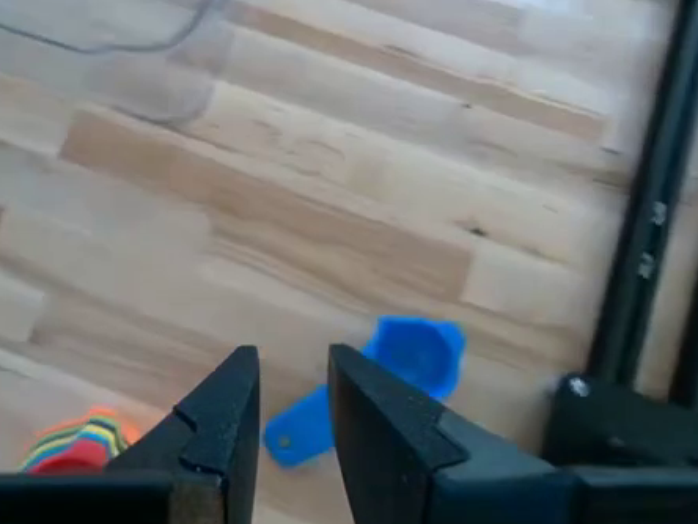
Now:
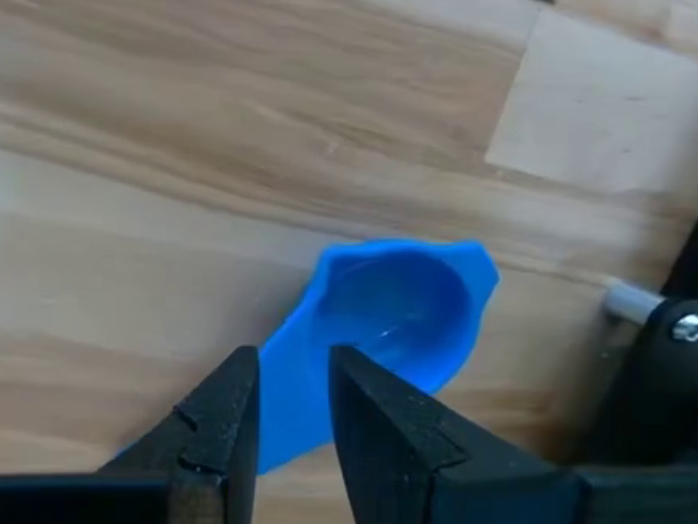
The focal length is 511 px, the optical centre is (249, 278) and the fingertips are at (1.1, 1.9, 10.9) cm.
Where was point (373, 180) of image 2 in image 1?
[404, 300]
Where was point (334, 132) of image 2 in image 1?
[385, 277]
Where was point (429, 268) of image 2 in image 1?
[432, 336]
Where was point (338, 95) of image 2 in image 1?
[388, 262]
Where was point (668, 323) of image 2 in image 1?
[568, 386]
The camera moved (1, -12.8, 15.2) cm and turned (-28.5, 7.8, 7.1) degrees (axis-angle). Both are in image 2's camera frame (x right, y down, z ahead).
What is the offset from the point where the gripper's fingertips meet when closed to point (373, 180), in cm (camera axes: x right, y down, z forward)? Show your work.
In image 1: (404, 300)
Lens distortion: small
Without the rotation = (404, 300) rotated by (28.5, -7.8, -7.1) degrees = (328, 15)
Parallax in y = 15 - 180 = -165 px
Pixels from centre = 15 - 278 = -263 px
Depth = (focal length · move down - pixels from centre · move ahead) / parallax = (511 · (-12.8) - (-263) · 15.2) / (-165) = (-6540.8 - (-3997.6)) / (-165) = -2543.2 / (-165) = 15.4 cm
Right of the camera = (x - centre x) · depth / focal length = (373 - 249) · 15.4 / 511 = 3.7 cm
Down from the camera = (y - centre y) · depth / focal length = (180 - 278) · 15.4 / 511 = -3.0 cm
From the fingertips = (right, down, depth) - fingertips = (3.7, -3.0, 15.4) - (1.1, 1.9, 10.9) = (2.6, -4.9, 4.5) cm
Between the fingers? no
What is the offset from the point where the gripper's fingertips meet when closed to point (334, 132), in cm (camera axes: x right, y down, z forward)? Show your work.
In image 1: (385, 277)
Lens distortion: small
Without the rotation = (385, 277) rotated by (28.5, -7.8, -7.1) degrees = (307, -12)
Parallax in y = -12 - 132 = -144 px
Pixels from centre = -12 - 278 = -290 px
Depth = (focal length · move down - pixels from centre · move ahead) / parallax = (511 · (-12.8) - (-290) · 15.2) / (-144) = (-6540.8 - (-4408)) / (-144) = -2132.8 / (-144) = 14.8 cm
Right of the camera = (x - centre x) · depth / focal length = (334 - 249) · 14.8 / 511 = 2.5 cm
Down from the camera = (y - centre y) · depth / focal length = (132 - 278) · 14.8 / 511 = -4.2 cm
From the fingertips = (right, down, depth) - fingertips = (2.5, -4.2, 14.8) - (1.1, 1.9, 10.9) = (1.4, -6.1, 3.9) cm
Between the fingers? no
